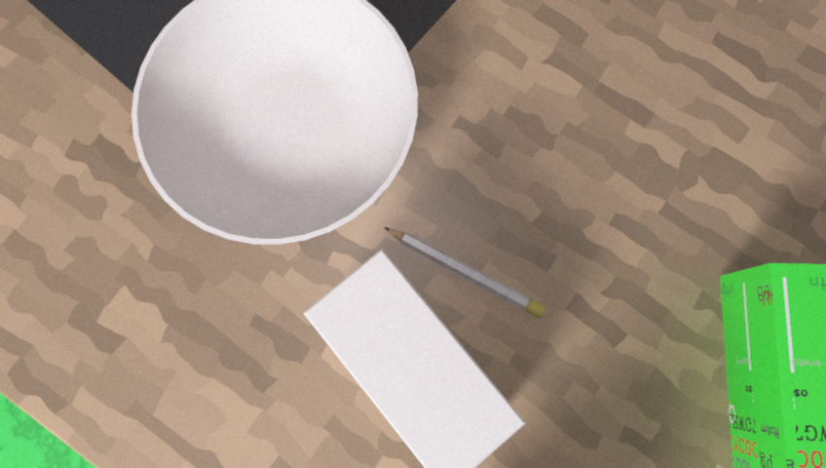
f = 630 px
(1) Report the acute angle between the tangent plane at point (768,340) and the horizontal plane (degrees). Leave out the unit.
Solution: 90
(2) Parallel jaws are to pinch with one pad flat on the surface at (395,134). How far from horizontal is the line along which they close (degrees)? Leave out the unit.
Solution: 39
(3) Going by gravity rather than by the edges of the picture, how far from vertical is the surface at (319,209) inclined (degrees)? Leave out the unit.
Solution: 51
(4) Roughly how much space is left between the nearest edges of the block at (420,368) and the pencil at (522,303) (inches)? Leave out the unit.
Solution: 0.6
